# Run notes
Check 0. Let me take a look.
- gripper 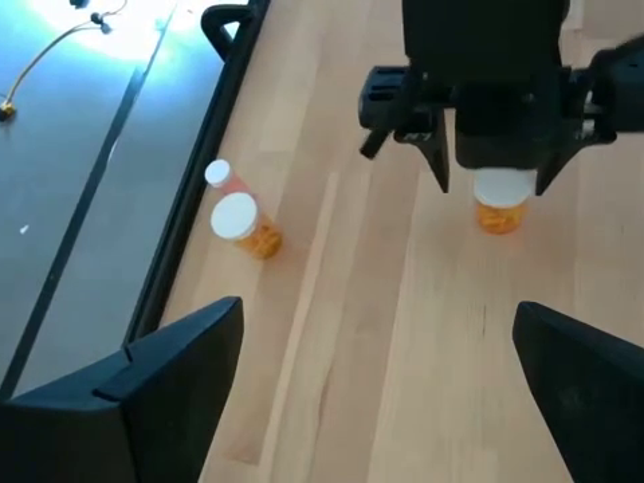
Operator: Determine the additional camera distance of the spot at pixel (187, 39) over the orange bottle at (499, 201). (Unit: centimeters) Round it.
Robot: 173
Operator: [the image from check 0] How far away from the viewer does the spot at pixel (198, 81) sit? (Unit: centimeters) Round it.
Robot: 191
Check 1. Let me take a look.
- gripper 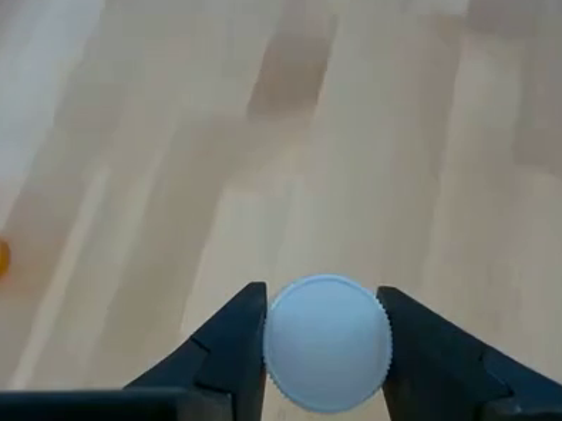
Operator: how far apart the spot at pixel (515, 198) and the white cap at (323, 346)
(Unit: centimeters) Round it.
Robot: 26
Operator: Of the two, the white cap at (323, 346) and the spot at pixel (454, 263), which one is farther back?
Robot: spot at pixel (454, 263)
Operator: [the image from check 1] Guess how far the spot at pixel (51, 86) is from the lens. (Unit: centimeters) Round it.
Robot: 36
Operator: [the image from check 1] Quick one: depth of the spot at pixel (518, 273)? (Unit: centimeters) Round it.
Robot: 28
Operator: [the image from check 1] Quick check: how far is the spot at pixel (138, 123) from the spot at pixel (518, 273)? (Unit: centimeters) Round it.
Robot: 28
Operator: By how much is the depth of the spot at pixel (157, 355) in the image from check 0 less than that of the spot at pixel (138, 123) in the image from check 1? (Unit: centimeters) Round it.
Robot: 27
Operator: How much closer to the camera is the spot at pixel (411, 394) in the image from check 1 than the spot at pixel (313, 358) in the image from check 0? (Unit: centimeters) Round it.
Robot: 30
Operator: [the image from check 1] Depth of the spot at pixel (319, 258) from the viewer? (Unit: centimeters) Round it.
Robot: 30
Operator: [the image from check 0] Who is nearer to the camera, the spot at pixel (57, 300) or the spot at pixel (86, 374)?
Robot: spot at pixel (86, 374)
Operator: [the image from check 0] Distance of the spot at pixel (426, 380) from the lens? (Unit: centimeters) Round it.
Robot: 35
